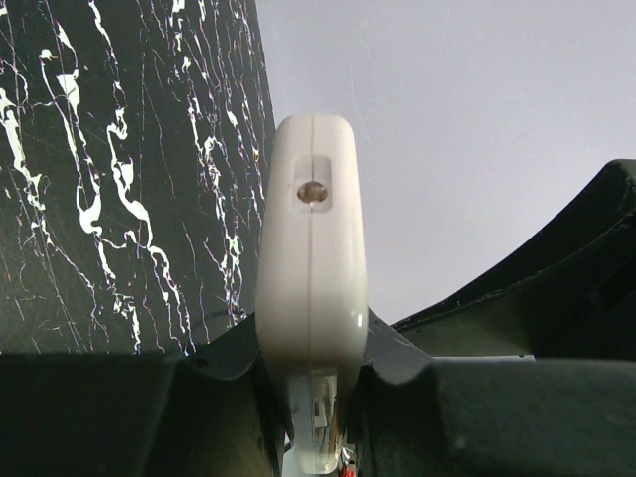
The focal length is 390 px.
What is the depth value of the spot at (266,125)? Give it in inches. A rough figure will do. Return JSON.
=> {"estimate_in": 23}
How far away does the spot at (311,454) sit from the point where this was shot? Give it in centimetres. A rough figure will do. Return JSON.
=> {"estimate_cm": 10}
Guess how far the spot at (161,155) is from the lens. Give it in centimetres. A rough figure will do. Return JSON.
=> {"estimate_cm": 31}
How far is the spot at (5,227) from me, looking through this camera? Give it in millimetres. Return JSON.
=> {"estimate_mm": 182}
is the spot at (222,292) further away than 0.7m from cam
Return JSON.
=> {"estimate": false}
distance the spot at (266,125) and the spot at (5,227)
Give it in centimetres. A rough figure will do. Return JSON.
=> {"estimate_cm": 45}
